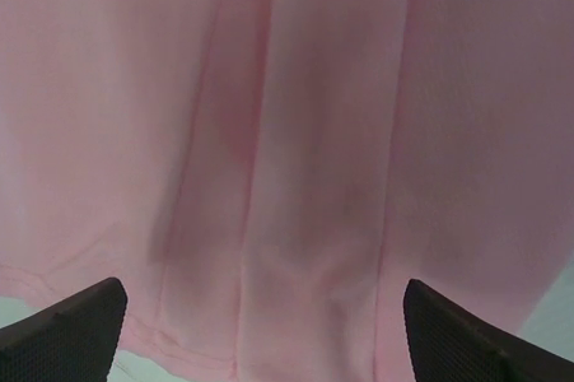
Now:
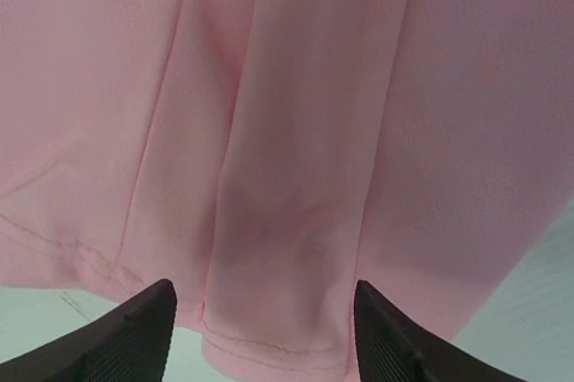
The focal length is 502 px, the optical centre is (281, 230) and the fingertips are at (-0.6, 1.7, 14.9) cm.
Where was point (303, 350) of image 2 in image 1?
out of view
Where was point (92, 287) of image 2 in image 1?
[134, 349]
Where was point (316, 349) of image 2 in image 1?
out of view
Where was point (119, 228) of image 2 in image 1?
[154, 296]
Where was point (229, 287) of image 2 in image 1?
[258, 346]
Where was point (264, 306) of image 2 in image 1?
[292, 361]
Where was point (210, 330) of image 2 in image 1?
out of view
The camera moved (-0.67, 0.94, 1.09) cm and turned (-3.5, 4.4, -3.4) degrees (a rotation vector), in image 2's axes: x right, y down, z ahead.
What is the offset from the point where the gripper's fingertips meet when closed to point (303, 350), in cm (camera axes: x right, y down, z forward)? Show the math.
In image 1: out of view, so can't triangulate
Depth by eye ~ 18.5 cm
Right of the camera = (x - centre x) * depth / focal length = (303 - 281) * 18.5 / 502 = 0.8 cm
Down from the camera = (y - centre y) * depth / focal length = (350 - 230) * 18.5 / 502 = 4.4 cm
From the fingertips = (right, down, depth) - fingertips = (0.8, 4.4, 18.5) - (-0.6, 1.7, 14.9) = (1.4, 2.7, 3.6) cm
Between the fingers? no
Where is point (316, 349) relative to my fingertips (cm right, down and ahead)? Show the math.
In image 1: out of view, so can't triangulate
Depth by eye ~ 18.5 cm
Right of the camera = (x - centre x) * depth / focal length = (316 - 281) * 18.5 / 502 = 1.3 cm
Down from the camera = (y - centre y) * depth / focal length = (349 - 230) * 18.5 / 502 = 4.4 cm
From the fingertips = (right, down, depth) - fingertips = (1.3, 4.4, 18.5) - (-0.6, 1.7, 14.9) = (1.9, 2.7, 3.6) cm
Between the fingers? no
